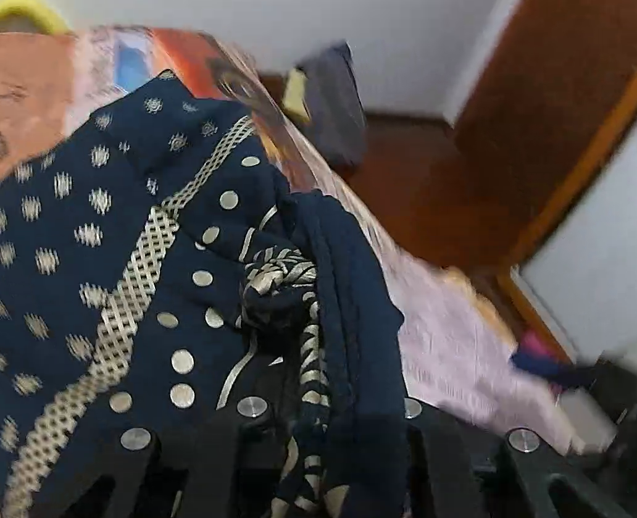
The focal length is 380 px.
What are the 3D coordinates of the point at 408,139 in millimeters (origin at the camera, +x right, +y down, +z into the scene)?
(447, -595, 1786)

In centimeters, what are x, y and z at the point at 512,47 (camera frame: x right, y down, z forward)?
(96.7, -104.8, 149.4)

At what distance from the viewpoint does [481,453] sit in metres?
0.069

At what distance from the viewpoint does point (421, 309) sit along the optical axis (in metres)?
0.331

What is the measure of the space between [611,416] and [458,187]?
160.2 cm

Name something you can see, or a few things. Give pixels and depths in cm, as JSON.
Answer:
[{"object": "wooden door", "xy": [608, 57], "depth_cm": 109.5}]

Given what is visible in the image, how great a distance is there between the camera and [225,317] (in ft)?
0.500

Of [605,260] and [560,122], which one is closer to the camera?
[605,260]

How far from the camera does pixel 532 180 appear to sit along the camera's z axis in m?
1.586

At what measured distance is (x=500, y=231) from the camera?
149.6 centimetres

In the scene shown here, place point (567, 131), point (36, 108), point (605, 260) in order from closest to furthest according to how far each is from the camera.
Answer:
point (36, 108) → point (605, 260) → point (567, 131)

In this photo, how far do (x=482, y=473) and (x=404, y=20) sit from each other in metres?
1.721

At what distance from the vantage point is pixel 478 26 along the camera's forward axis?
1542 millimetres

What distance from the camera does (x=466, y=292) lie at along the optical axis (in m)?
0.382

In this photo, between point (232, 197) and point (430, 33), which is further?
point (430, 33)

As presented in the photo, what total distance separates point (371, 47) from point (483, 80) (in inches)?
27.33

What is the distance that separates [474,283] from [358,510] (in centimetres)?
126.0

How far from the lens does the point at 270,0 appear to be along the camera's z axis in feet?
3.548
